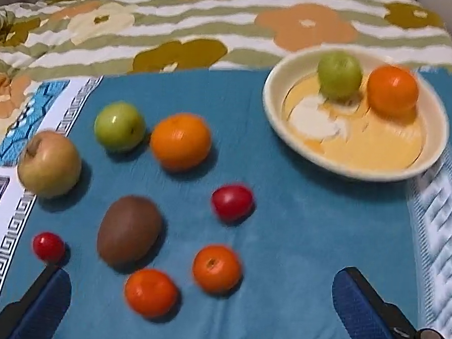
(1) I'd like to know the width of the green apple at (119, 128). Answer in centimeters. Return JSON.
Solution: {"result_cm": 5.1}
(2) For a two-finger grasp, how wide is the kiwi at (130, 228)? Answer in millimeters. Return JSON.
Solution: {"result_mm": 47}
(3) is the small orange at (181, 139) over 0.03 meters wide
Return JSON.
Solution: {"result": true}
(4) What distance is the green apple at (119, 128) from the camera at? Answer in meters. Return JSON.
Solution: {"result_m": 0.300}
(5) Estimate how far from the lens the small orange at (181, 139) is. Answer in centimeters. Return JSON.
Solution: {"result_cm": 27.3}
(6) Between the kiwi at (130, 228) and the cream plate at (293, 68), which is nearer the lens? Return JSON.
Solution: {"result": "kiwi"}
